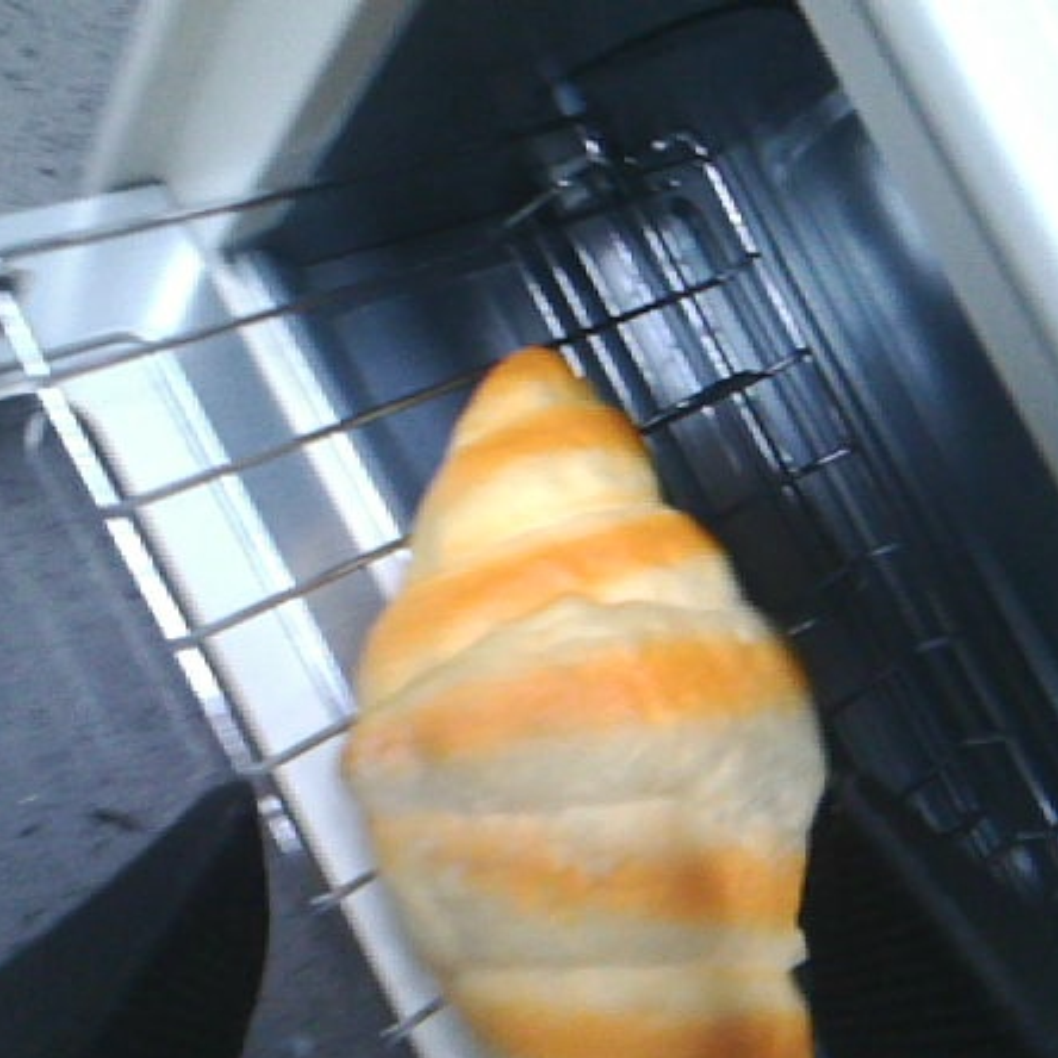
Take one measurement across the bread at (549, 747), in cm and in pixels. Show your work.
Actual span: about 7.1 cm
Opposite edges: (349, 747), (818, 747)
Apparent span = 818 - 349 = 469 px
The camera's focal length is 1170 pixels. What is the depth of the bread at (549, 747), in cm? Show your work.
Distance from the camera = focal length * actual span / apparent span = 1170 * 7.1 / 469 = 17.7 cm
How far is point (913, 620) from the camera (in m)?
0.322
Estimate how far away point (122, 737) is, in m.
0.247
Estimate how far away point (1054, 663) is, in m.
0.333
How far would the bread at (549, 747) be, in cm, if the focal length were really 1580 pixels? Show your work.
Distance from the camera = focal length * actual span / apparent span = 1580 * 7.1 / 469 = 23.9 cm
